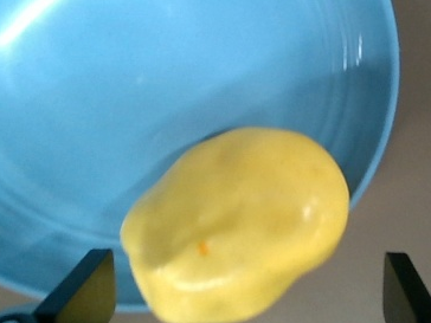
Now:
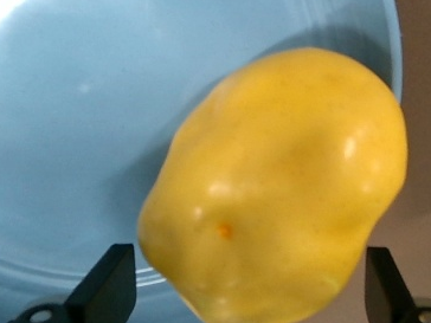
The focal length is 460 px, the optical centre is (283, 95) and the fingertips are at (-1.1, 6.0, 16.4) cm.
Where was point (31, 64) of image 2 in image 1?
[77, 46]
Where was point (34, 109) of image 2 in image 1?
[79, 83]
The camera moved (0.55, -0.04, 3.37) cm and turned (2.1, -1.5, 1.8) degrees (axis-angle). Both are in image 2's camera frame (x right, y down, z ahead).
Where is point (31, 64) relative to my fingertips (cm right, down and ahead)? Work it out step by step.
Same point in image 1: (77, 46)
Lens distortion: small
Without the rotation = (77, 46) rotated by (-2.1, 1.5, -1.8) degrees = (91, 70)
Disparity in x = 91 - 31 = 60 px
Pixels from centre = 91 - 283 = -192 px
Depth = (focal length * move right - pixels from centre * move ahead) / disparity = (460 * 0.55 - (-192) * 3.37) / 60 = (253 - (-647.04)) / 60 = 900.04 / 60 = 15.0 cm
Right of the camera = (x - centre x) * depth / focal length = (31 - 283) * 15.0 / 460 = -8.2 cm
Down from the camera = (y - centre y) * depth / focal length = (64 - 95) * 15.0 / 460 = -1.0 cm
Offset = (right, down, depth) - fingertips = (-8.2, -1.0, 15.0) - (-1.1, 6.0, 16.4) = (-7.1, -7.0, -1.4) cm
Is that point where the fingertips would close? no
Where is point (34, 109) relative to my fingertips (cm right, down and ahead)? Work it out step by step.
Same point in image 1: (79, 83)
Lens distortion: small
Without the rotation = (79, 83) rotated by (-2.1, 1.5, -1.8) degrees = (93, 106)
Disparity in x = 93 - 34 = 59 px
Pixels from centre = 93 - 283 = -190 px
Depth = (focal length * move right - pixels from centre * move ahead) / disparity = (460 * 0.55 - (-190) * 3.37) / 59 = (253 - (-640.3)) / 59 = 893.3 / 59 = 15.1 cm
Right of the camera = (x - centre x) * depth / focal length = (34 - 283) * 15.1 / 460 = -8.2 cm
Down from the camera = (y - centre y) * depth / focal length = (109 - 95) * 15.1 / 460 = 0.5 cm
Offset = (right, down, depth) - fingertips = (-8.2, 0.5, 15.1) - (-1.1, 6.0, 16.4) = (-7.1, -5.5, -1.3) cm
Is that point where the fingertips would close? no
